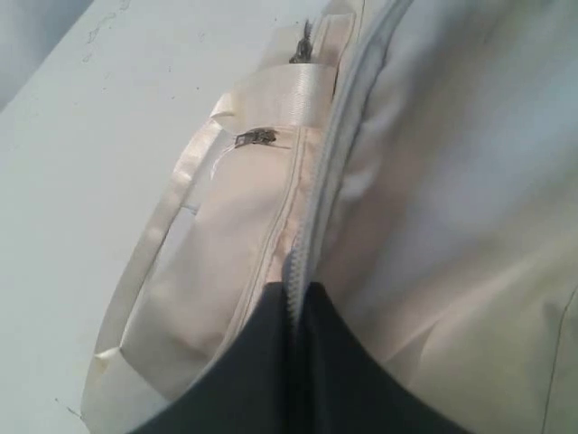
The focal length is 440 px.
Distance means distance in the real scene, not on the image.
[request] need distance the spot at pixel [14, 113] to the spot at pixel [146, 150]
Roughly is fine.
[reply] approximately 16 centimetres
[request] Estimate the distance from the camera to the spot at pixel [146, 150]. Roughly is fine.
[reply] approximately 43 centimetres
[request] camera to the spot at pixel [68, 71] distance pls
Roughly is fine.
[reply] approximately 47 centimetres
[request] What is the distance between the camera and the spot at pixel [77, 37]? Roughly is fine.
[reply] approximately 49 centimetres
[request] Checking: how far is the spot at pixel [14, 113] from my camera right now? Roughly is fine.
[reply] approximately 47 centimetres
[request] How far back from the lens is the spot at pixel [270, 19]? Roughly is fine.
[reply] approximately 46 centimetres
